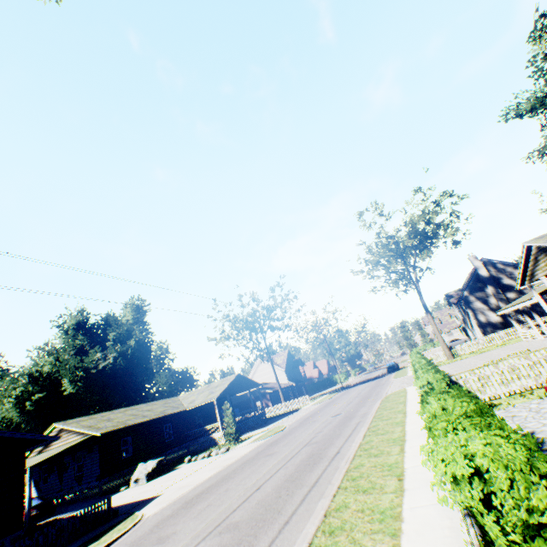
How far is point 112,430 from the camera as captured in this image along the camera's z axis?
77.1ft

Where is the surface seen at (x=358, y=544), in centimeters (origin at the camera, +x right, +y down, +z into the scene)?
(160, 512, 516)

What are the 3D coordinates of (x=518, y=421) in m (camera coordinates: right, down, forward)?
(7.62, 4.61, 8.51)

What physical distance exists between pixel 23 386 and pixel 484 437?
58.6 meters

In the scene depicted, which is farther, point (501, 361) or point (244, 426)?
point (244, 426)

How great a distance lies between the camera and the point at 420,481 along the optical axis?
22.0ft

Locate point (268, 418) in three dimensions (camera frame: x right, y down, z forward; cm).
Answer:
(-69, 2124, 4009)

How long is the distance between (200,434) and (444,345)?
3229 centimetres

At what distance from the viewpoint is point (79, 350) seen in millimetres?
47000

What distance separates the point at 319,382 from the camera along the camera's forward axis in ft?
227

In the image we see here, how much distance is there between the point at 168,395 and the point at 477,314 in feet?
250

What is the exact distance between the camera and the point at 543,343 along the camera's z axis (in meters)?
22.2

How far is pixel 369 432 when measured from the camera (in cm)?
1274

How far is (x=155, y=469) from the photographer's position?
21.7m

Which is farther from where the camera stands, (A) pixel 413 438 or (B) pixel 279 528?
(A) pixel 413 438

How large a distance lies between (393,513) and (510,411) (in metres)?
6.93

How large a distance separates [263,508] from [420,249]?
43568mm

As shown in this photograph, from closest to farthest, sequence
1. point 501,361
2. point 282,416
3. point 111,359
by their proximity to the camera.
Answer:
point 501,361 < point 282,416 < point 111,359

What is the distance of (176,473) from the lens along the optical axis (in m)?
20.2

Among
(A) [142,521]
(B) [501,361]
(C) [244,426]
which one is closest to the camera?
(A) [142,521]

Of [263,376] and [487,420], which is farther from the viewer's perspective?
[263,376]

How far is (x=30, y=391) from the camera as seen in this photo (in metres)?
40.6

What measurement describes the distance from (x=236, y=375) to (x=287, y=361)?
31900mm
